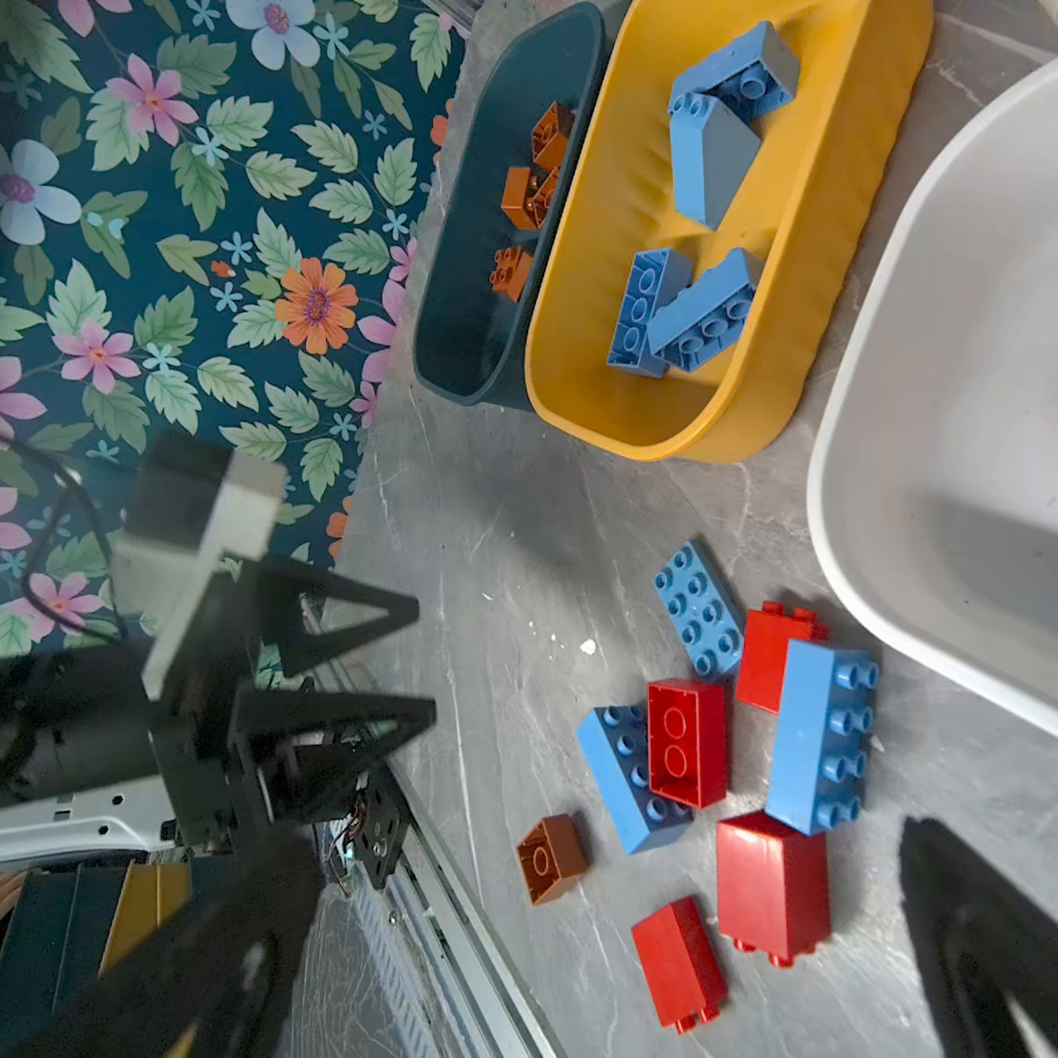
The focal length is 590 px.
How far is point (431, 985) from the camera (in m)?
0.43
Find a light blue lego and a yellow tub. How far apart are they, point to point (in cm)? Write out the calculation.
Light blue lego: pixel (819, 765), depth ≈ 21.7 cm
Yellow tub: pixel (713, 413), depth ≈ 23.5 cm
Offset across the image ≈ 12.8 cm
Depth offset = 23.5 − 21.7 = 1.8 cm
Distance = √(offset across the image² + depth offset²) = √(12.8² + 1.8²) = 12.9 cm
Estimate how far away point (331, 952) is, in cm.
56.7
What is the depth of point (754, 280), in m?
0.28
